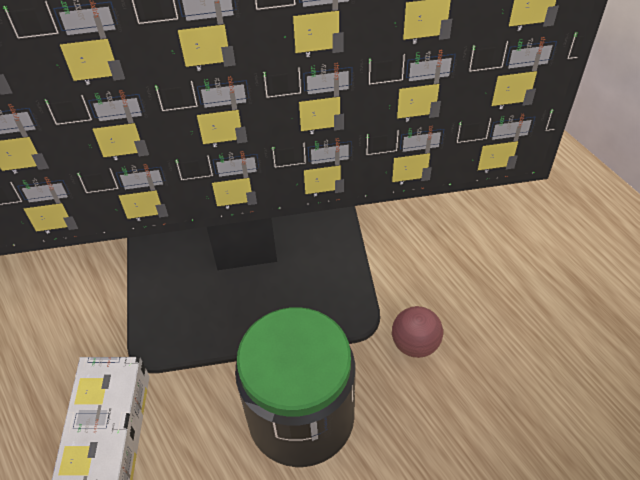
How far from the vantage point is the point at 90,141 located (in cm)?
50.7

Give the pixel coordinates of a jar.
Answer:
(297, 386)

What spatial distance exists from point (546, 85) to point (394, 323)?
8.73 inches

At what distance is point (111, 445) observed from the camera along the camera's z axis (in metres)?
0.546

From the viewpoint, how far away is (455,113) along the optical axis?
54.0cm

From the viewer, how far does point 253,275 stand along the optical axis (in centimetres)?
66.5

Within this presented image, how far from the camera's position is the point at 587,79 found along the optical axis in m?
0.894

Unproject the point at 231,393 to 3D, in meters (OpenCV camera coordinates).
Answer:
(-0.073, 0.127, 0.608)

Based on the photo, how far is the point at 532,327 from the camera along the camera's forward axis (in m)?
0.637

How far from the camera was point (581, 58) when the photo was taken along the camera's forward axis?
51.7cm

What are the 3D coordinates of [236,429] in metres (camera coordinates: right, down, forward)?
(-0.067, 0.152, 0.590)

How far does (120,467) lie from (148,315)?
146 millimetres

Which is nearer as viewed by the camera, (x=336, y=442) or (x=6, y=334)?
(x=336, y=442)

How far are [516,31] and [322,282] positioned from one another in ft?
0.910

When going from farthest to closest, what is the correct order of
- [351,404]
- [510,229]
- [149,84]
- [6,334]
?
[510,229] → [6,334] → [351,404] → [149,84]

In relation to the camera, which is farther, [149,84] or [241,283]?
[241,283]

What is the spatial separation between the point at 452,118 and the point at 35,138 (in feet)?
0.969

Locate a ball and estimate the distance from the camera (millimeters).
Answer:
(417, 332), 592 millimeters

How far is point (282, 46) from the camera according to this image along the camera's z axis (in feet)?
1.534
